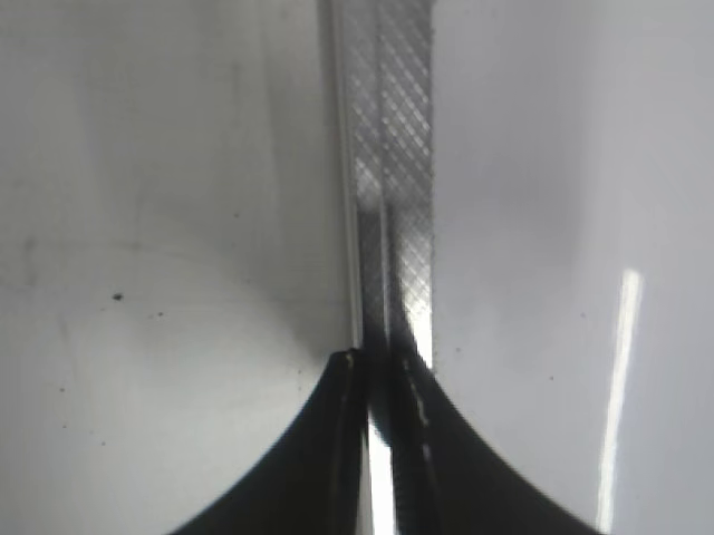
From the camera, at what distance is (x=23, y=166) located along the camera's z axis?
98mm

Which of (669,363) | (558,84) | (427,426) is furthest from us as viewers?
(669,363)

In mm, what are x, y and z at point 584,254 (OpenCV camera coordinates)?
(49, 1, 118)

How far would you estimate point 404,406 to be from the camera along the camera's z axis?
9.4 centimetres

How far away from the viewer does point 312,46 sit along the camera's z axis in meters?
0.099

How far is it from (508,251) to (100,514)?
107 mm

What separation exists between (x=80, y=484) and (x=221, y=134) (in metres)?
0.083

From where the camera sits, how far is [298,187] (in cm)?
10.7

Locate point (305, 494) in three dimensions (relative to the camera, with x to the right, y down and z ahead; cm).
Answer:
(-0.7, 3.1, 6.9)

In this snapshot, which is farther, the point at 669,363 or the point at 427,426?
the point at 669,363

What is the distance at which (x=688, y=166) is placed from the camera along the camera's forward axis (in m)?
0.121

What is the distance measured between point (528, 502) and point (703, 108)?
0.094 meters

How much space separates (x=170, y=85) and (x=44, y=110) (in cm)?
2.2

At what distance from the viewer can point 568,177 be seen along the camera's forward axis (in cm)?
11.2

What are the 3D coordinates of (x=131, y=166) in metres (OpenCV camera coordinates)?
(-0.041, -0.015, 0.101)

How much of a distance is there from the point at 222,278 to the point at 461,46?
64 mm

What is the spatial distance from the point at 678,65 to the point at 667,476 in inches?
4.13

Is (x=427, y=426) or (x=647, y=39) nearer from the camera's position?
(x=427, y=426)

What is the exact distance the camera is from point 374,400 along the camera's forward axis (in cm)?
11.6

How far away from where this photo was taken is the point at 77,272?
0.105 meters

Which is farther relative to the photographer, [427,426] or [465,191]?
[465,191]

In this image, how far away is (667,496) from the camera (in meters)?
0.150

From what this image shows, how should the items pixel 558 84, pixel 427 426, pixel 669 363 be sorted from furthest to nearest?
1. pixel 669 363
2. pixel 558 84
3. pixel 427 426
